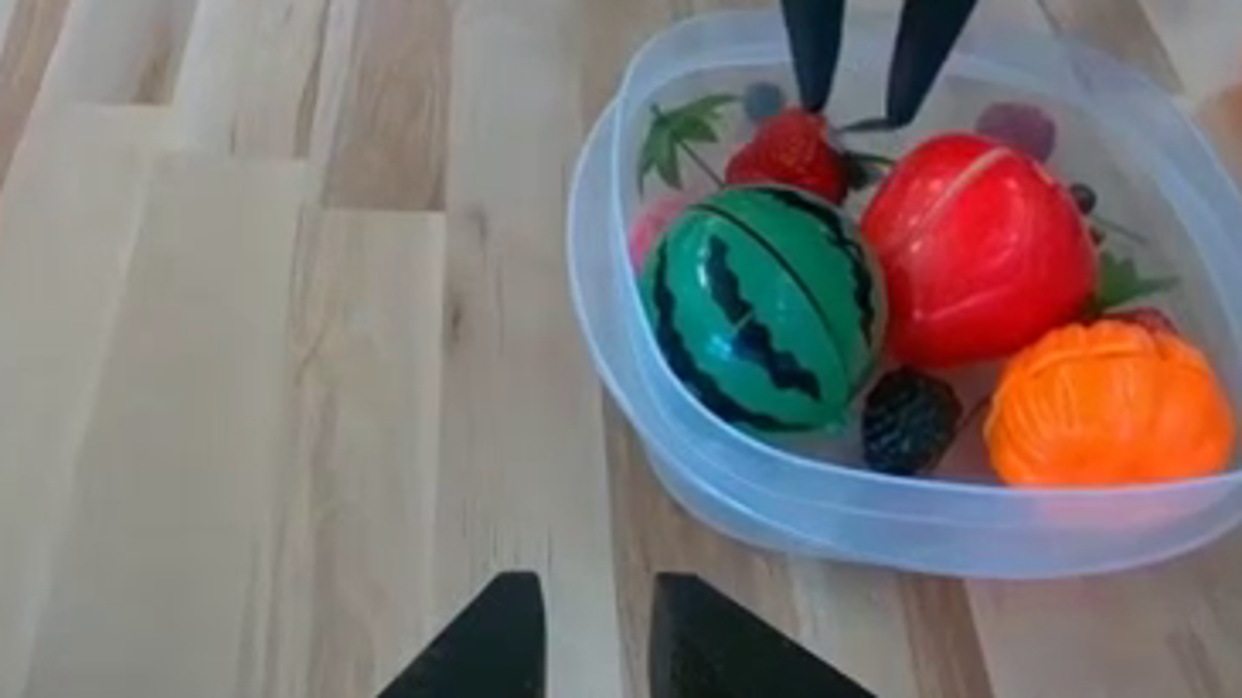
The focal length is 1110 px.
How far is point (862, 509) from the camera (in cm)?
25.0
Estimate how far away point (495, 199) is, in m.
0.339
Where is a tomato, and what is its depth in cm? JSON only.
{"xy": [971, 223], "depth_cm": 25.5}
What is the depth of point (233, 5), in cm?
38.7
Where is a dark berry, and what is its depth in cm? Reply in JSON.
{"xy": [910, 410], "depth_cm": 26.6}
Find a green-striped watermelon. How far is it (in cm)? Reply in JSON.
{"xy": [760, 280], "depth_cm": 24.0}
